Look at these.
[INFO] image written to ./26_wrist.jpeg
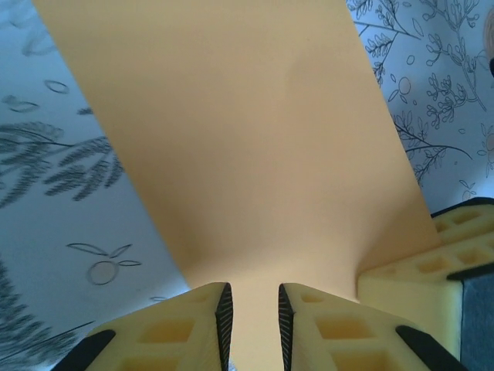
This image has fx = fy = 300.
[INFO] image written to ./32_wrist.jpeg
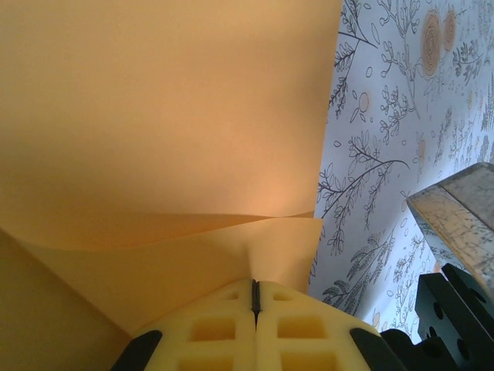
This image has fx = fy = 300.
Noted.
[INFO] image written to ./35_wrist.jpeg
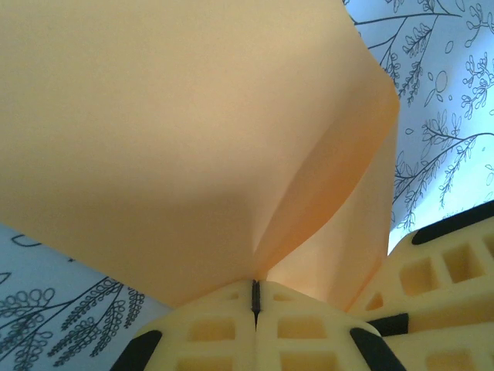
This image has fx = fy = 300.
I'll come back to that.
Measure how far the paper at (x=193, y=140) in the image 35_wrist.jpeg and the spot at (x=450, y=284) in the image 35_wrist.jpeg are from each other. 7.7 cm
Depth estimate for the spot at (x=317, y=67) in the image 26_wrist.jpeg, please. 12.7 cm
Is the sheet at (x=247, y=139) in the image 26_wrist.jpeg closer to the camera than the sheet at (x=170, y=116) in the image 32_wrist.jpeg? No
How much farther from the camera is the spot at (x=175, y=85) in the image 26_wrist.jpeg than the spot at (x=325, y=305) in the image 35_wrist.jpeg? 2.9 cm
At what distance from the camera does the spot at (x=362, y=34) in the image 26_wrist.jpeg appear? 13.7 cm
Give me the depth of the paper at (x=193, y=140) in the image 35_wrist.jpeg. 7.3 cm
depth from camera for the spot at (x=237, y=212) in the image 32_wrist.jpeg 8.8 cm
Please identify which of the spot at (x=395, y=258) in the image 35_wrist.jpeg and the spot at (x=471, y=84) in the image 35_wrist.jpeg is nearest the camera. The spot at (x=395, y=258) in the image 35_wrist.jpeg
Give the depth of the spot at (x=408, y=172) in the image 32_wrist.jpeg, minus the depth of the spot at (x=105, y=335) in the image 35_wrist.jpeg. 11.7 cm
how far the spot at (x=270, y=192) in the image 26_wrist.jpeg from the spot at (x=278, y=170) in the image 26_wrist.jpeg 1.0 cm
